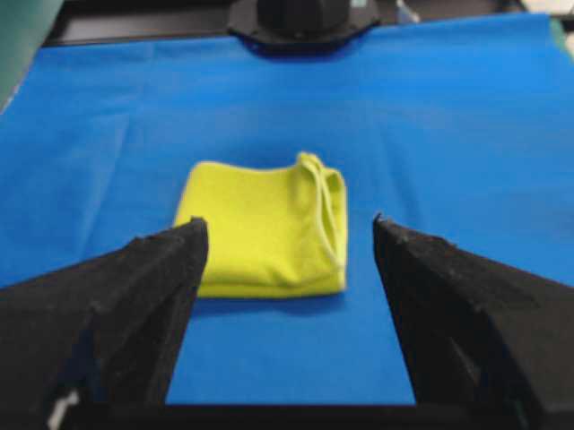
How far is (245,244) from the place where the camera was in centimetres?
45.1

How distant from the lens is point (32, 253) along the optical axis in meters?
0.493

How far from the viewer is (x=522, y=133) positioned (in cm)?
58.5

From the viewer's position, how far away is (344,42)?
753 mm

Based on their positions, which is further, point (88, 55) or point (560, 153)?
point (88, 55)

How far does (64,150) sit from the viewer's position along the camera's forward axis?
612 mm

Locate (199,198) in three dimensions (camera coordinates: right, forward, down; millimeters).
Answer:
(-67, 493, -11)

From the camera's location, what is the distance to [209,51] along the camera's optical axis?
2.530 feet

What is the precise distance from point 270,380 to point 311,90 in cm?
39.1

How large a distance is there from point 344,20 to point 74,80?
1.203ft

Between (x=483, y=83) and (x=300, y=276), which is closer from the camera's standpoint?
(x=300, y=276)

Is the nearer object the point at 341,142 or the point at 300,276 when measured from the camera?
the point at 300,276

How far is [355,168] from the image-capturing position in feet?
1.827

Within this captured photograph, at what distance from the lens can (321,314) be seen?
42.4 centimetres

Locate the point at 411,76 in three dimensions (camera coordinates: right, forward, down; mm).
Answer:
(162, 687, -163)

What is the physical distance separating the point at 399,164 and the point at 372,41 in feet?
0.895

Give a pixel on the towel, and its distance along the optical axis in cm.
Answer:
(261, 228), 46.5 cm

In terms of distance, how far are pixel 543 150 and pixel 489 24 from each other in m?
0.266
